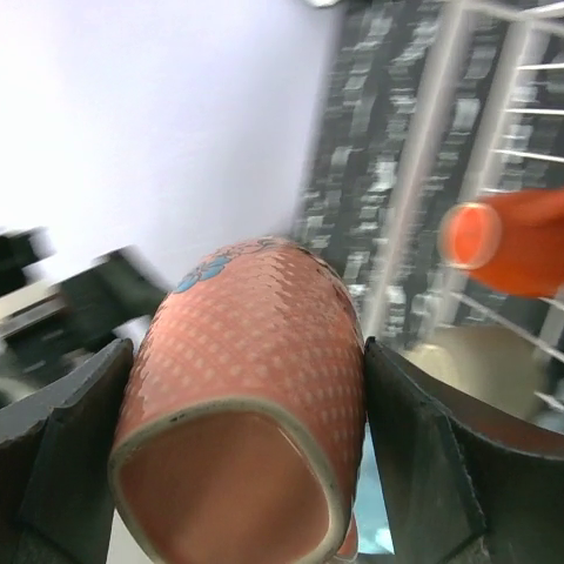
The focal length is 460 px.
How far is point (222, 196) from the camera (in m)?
0.768
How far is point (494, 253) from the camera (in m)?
0.243
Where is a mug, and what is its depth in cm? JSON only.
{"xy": [253, 376], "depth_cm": 9.9}
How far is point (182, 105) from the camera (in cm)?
69.9
